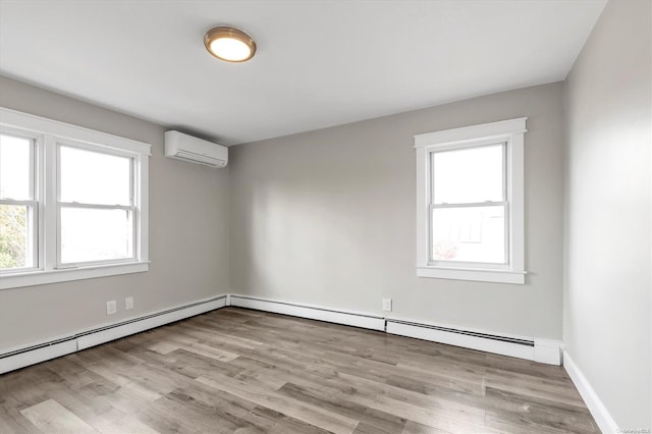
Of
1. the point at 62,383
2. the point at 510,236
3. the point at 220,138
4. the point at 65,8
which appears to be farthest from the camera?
the point at 220,138

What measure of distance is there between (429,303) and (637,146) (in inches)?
86.9

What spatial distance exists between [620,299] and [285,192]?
3.47m

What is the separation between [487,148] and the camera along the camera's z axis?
3016mm

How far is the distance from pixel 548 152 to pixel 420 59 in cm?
148

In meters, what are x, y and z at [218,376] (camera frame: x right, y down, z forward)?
(-0.87, 1.30, 2.40)

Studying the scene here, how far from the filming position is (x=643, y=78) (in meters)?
1.34

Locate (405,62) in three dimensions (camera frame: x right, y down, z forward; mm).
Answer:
(633, -1221, 2338)

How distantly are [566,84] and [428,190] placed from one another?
1458 mm

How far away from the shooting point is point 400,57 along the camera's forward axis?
7.43 ft

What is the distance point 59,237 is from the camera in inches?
113

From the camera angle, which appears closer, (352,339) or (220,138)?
(352,339)

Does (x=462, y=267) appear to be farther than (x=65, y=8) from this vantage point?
Yes

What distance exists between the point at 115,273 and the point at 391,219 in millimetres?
3142

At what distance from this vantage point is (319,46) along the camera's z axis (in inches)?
83.4

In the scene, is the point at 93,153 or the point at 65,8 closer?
the point at 65,8

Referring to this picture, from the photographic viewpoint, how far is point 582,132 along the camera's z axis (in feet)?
7.06

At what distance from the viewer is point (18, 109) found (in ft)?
8.43

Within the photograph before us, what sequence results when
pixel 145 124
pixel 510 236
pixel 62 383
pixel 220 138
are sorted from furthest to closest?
pixel 220 138
pixel 145 124
pixel 510 236
pixel 62 383

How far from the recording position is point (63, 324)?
9.31ft

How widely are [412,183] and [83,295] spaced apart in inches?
143

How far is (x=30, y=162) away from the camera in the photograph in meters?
2.73

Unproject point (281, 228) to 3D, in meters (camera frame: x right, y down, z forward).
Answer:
(-0.63, 0.17, 4.22)
